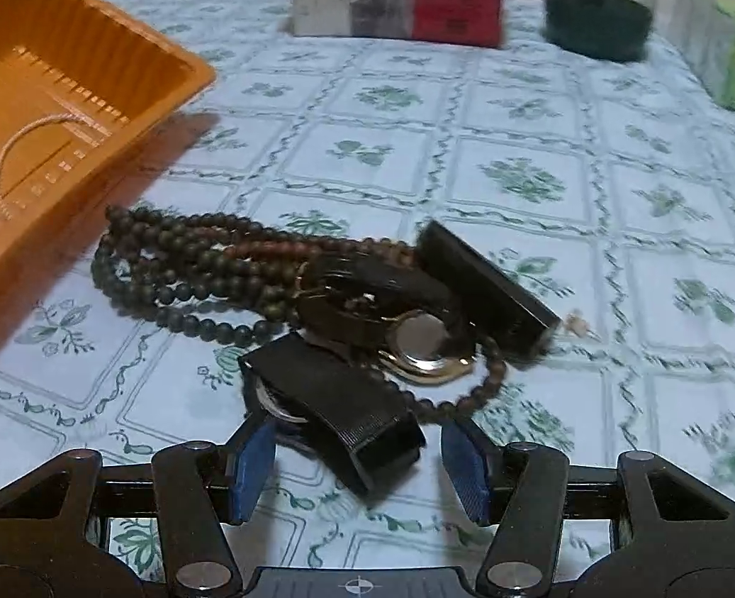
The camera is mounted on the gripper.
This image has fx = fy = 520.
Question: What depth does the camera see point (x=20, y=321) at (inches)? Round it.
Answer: 8in

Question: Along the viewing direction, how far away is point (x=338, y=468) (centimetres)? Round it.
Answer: 17cm

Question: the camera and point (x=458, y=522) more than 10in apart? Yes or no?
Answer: no

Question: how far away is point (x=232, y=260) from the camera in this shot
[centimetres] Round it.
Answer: 22cm

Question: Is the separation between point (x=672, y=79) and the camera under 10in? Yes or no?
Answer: no

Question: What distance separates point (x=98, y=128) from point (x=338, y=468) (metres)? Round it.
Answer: 0.29m

